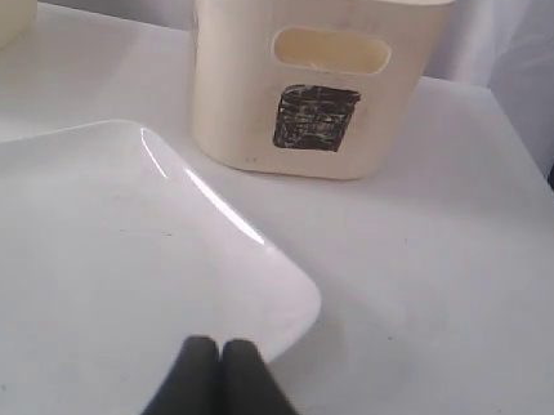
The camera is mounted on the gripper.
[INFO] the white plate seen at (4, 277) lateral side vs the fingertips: left
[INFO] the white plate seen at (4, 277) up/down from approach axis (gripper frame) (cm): 9.3 down
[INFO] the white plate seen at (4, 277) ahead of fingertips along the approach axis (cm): 23.0
